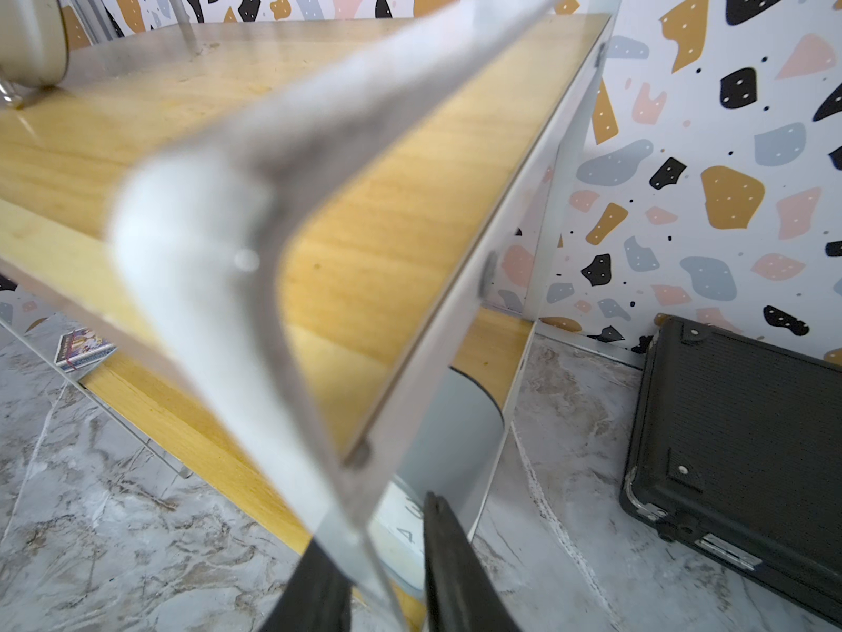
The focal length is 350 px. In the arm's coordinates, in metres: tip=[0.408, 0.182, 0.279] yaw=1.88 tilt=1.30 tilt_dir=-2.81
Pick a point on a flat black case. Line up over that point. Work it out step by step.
Flat black case: pixel (765, 465)
Where the gripper would land: (390, 515)
Offset right in the picture ≈ 0.285 m
Offset up in the picture ≈ 0.097 m
Picture right, in the arm's axes = (cos(yaw), sin(yaw)) = (cos(1.88), sin(1.88)) = (-0.304, 0.953)
Picture up, in the arm's axes = (-sin(yaw), cos(yaw)) = (-0.953, -0.304)
Move = offset right × picture right + offset up × picture up = 0.285 × (-0.304, 0.953) + 0.097 × (-0.953, -0.304) = (-0.179, 0.242) m
New position = tip + move = (0.408, 0.182) + (-0.179, 0.242) = (0.229, 0.424) m
Distance to move = √((-0.179)² + 0.242²) = 0.301 m
Already lined up (within 0.02 m)? 0.301 ≥ 0.02, so no
